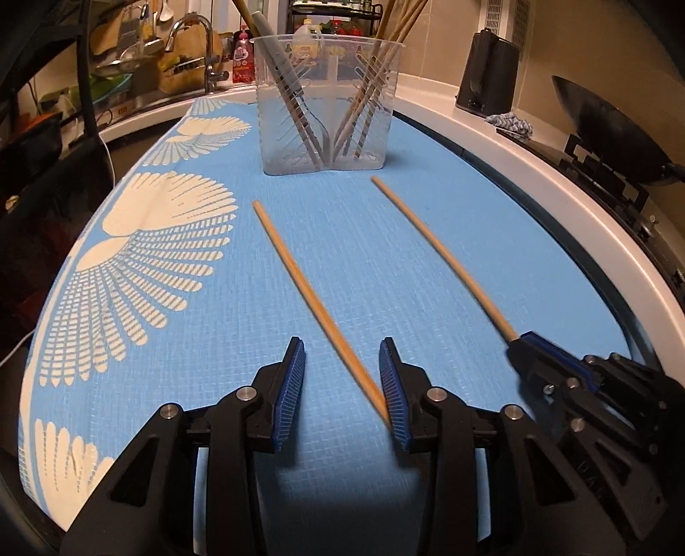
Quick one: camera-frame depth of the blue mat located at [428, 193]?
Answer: 10.1 inches.
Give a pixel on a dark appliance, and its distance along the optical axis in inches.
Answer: [490, 75], 16.2 inches
